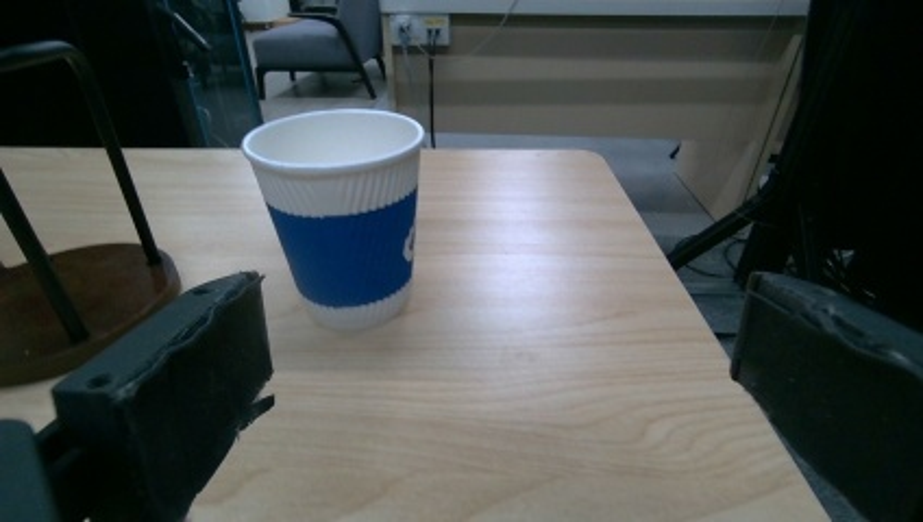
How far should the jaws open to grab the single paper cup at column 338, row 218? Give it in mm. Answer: 63 mm.
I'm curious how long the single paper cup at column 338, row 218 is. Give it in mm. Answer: 110 mm.
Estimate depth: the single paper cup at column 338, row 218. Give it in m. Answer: 0.195 m.
